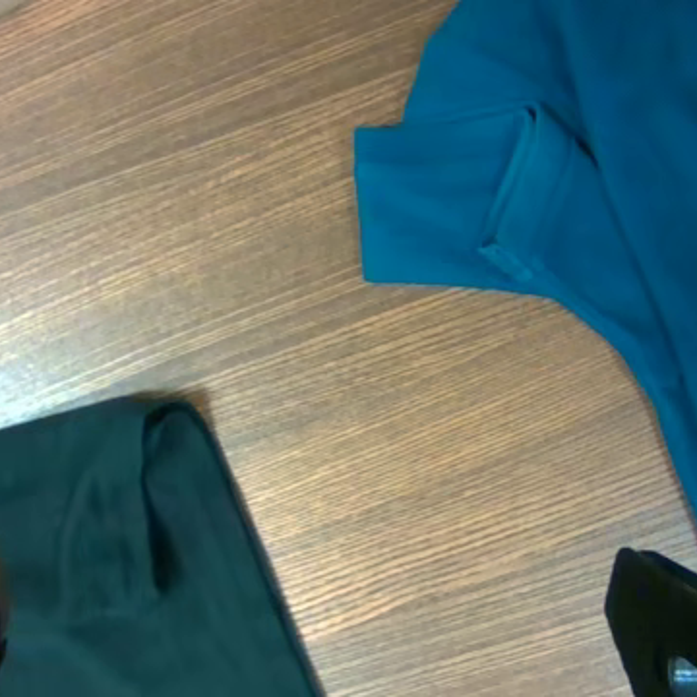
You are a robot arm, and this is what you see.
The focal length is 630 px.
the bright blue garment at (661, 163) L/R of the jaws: right
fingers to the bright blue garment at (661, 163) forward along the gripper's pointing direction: 23.8 cm
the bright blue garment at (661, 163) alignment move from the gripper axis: right 16.1 cm, then up 2.7 cm
